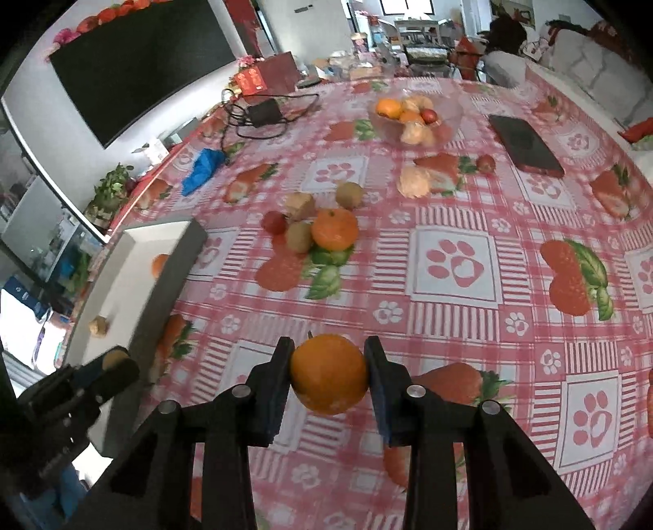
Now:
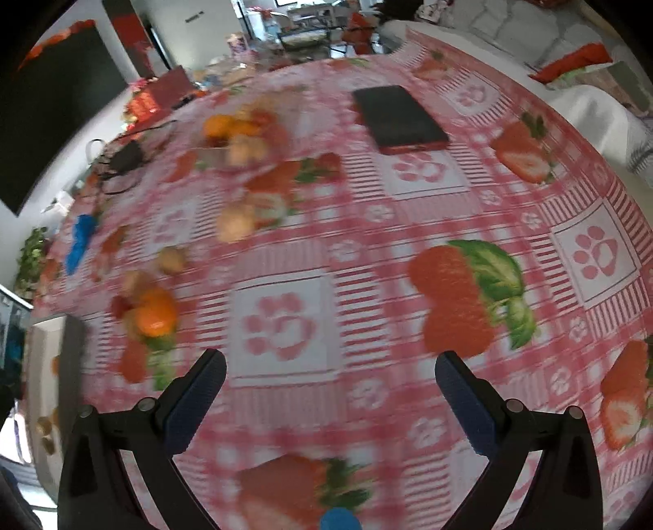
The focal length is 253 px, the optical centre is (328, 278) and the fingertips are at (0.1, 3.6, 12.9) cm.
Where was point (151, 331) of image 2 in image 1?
[329, 244]
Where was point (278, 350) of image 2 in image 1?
[456, 278]
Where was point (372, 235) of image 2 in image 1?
[517, 220]
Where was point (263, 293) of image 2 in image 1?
[443, 237]
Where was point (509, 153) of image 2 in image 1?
[602, 193]
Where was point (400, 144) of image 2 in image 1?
[531, 165]
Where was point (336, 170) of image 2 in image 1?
[488, 170]
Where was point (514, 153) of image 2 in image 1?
[605, 194]
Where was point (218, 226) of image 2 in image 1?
[393, 182]
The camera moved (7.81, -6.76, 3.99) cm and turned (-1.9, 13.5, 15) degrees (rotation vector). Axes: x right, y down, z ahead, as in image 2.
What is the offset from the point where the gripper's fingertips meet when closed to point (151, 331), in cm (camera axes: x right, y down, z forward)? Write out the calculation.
In image 1: (329, 244)
Lens distortion: too large to triangulate
Depth ≈ 14.8 cm
Right of the camera ≈ -12.9 cm
Down from the camera ≈ 3.8 cm
From the fingertips = (right, down, depth) − fingertips = (-12.9, 3.8, 14.8) − (0.1, 3.6, 12.9) = (-13.0, 0.2, 1.9) cm
Between the fingers? no
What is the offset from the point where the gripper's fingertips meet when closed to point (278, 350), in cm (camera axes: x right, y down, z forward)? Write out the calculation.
In image 1: (456, 278)
Lens distortion: too large to triangulate
Depth ≈ 14.6 cm
Right of the camera ≈ -3.1 cm
Down from the camera ≈ 4.3 cm
From the fingertips = (right, down, depth) − fingertips = (-3.1, 4.3, 14.6) − (0.1, 3.6, 12.9) = (-3.2, 0.7, 1.7) cm
Between the fingers? maybe
